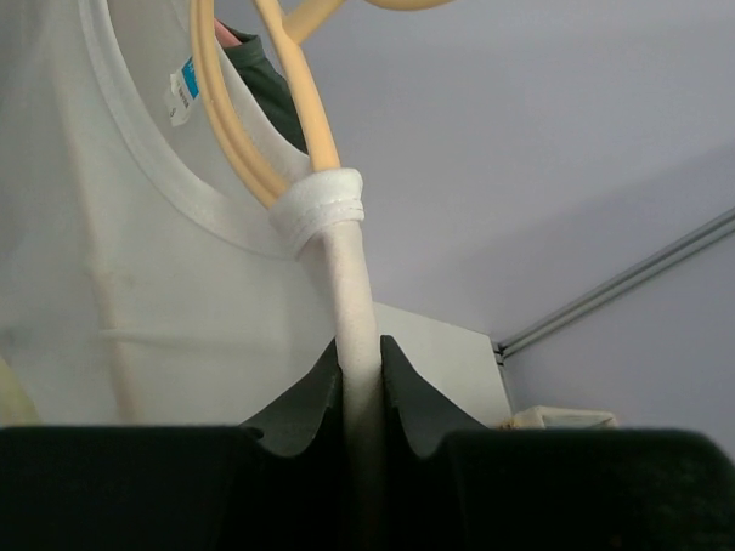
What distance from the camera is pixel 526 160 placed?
655mm

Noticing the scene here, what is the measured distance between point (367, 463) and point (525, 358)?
3.465ft

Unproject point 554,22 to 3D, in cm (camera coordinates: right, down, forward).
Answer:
(19.8, -26.8, 50.0)

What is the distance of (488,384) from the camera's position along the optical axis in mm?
985

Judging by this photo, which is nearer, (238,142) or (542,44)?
(238,142)

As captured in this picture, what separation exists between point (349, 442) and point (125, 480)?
0.255 ft

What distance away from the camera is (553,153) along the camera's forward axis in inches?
25.63

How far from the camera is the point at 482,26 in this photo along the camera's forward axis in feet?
1.62

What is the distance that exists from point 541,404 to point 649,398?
0.737ft

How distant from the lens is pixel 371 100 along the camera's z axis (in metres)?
0.55

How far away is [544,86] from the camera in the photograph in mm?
563

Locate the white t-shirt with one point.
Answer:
[163, 294]

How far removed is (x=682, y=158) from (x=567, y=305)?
396 mm

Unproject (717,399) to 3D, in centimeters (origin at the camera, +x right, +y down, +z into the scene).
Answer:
(57.8, 20.6, 76.4)

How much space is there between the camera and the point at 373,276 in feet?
2.74

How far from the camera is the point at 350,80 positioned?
20.64 inches

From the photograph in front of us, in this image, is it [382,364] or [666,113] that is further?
[666,113]

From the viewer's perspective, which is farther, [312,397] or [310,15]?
[310,15]
